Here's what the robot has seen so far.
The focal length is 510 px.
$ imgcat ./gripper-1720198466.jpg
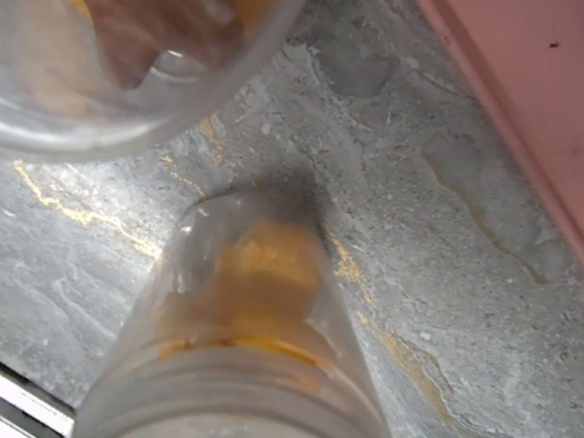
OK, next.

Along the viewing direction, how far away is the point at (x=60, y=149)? 7.1 inches
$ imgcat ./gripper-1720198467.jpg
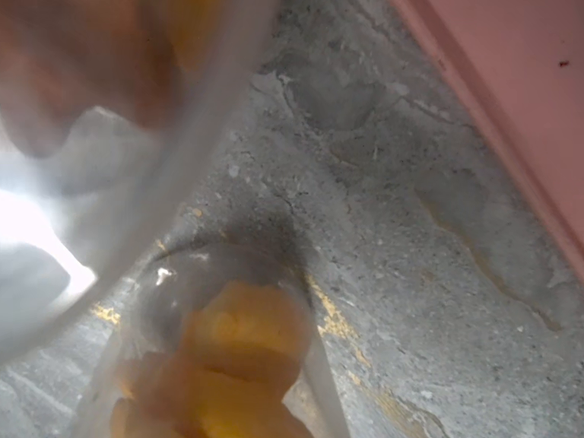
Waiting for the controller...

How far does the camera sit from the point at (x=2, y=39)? 3.0 inches
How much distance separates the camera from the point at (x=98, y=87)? 3.2 inches
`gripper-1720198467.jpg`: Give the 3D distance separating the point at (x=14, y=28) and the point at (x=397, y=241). 4.8 inches
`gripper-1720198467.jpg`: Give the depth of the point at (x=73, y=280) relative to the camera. 6.3 inches
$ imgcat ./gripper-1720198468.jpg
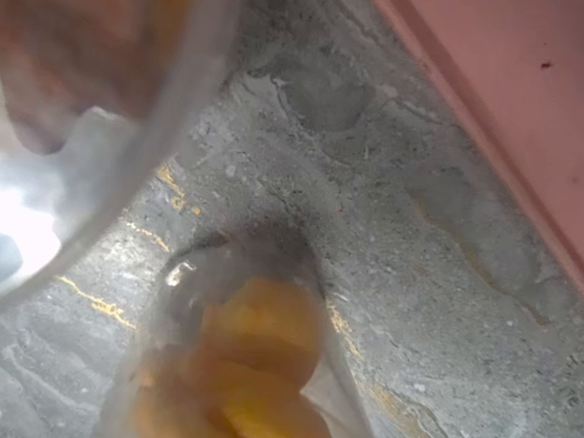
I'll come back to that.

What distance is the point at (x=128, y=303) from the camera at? 6.7 inches
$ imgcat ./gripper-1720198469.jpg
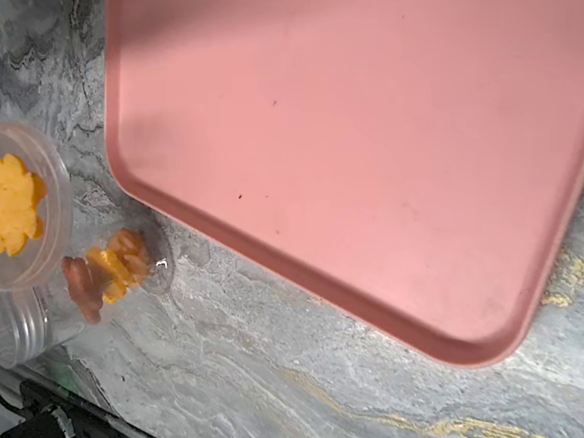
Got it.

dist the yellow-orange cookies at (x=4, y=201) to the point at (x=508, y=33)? 8.4 inches
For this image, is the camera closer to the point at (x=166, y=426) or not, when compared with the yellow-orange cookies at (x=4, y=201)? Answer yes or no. no
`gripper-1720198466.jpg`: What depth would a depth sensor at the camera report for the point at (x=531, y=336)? 8.2 inches
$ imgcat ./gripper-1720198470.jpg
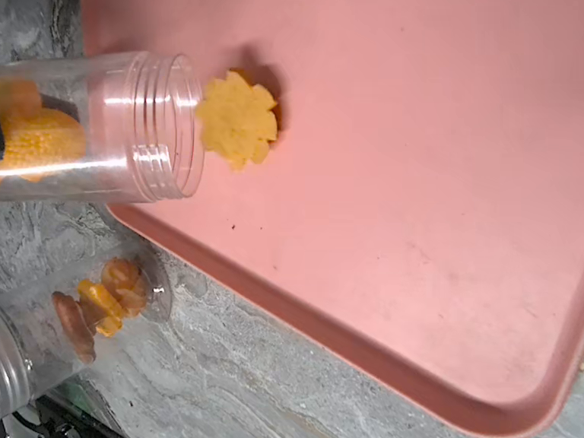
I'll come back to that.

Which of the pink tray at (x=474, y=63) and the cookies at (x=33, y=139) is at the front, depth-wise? the pink tray
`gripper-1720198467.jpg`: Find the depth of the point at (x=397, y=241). 6.5 inches
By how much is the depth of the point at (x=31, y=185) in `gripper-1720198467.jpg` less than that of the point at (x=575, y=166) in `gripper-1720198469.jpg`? 2.6 inches
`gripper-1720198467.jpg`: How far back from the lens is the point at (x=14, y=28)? 3.0 inches
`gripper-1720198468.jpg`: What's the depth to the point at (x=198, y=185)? 6.4 inches
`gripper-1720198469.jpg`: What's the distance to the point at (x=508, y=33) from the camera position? 8.7 inches
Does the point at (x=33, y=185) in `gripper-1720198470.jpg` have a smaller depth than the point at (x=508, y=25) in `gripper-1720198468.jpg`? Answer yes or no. no
